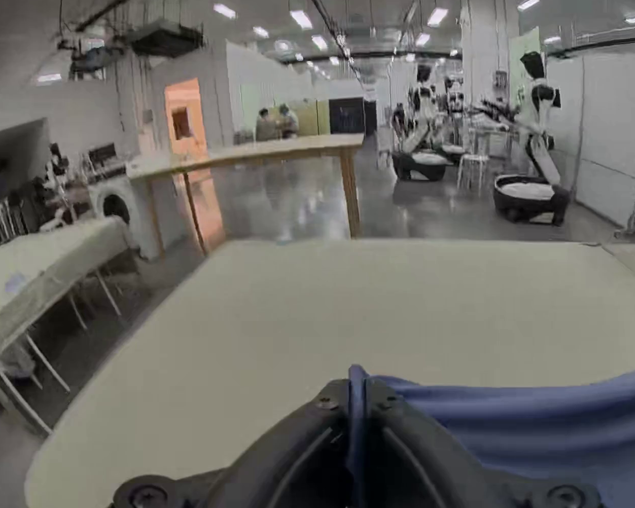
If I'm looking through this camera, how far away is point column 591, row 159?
2.0 metres
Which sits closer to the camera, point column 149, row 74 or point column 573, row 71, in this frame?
Point column 573, row 71
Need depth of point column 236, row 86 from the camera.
6.0 metres
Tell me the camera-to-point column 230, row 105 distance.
5.9 metres
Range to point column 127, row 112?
5.6 metres
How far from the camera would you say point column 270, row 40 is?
6.4 metres
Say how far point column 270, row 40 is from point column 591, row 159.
7.7 metres
